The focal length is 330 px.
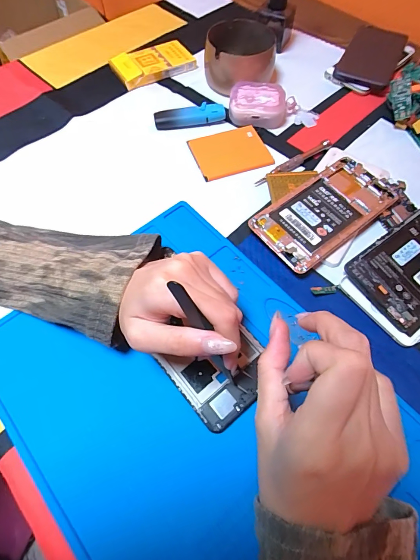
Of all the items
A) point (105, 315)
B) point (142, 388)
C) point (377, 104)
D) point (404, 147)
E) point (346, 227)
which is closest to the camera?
point (105, 315)

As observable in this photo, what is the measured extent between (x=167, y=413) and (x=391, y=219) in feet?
0.903

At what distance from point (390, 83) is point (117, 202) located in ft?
1.350

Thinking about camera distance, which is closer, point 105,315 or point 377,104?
point 105,315

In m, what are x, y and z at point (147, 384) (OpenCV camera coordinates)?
(-0.048, 0.080, 0.252)

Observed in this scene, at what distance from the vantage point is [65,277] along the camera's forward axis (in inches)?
9.42

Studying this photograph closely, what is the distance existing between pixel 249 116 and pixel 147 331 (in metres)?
0.297

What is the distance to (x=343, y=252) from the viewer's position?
0.303m

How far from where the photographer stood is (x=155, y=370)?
256 millimetres

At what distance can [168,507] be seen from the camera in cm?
21.7

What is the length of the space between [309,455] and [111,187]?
0.472 meters

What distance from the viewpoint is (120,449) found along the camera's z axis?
0.234 meters

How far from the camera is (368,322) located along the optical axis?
279 millimetres

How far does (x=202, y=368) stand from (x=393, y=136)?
0.353 metres

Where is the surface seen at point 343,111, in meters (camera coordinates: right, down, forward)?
(0.168, -0.211, 0.411)

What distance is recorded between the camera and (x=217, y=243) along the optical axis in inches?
12.27

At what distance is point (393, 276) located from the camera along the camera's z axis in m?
0.286

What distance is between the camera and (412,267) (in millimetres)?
291

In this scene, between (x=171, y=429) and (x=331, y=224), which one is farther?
(x=331, y=224)

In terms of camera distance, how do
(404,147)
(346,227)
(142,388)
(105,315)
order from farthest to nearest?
(404,147), (346,227), (142,388), (105,315)

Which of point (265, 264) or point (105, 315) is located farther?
point (265, 264)

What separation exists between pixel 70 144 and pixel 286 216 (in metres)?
0.291

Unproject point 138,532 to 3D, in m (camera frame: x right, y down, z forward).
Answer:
(-0.046, 0.162, 0.210)
